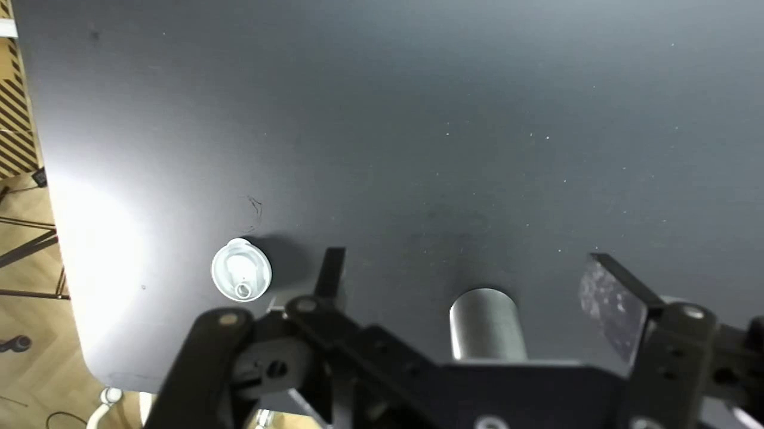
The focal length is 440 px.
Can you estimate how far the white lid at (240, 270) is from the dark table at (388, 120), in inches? Roughly 11.8 in in a straight line.
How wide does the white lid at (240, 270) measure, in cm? 8.9 cm wide.
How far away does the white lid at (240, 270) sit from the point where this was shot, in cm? Roughly 62.6 cm.
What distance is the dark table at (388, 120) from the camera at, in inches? It's roughly 21.7 in from the lens.
